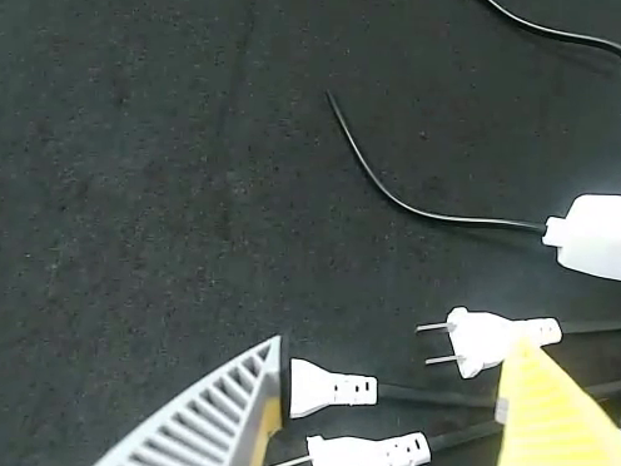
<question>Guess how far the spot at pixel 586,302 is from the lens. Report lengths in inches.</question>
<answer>8.4 in</answer>
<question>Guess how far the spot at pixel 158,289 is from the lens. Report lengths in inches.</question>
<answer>8.6 in</answer>
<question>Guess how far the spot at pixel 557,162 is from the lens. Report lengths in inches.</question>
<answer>9.7 in</answer>
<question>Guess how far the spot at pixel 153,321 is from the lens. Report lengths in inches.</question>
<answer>8.3 in</answer>
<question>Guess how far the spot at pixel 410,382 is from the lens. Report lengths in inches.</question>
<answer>7.9 in</answer>
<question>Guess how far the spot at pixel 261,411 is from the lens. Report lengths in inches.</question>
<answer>4.3 in</answer>
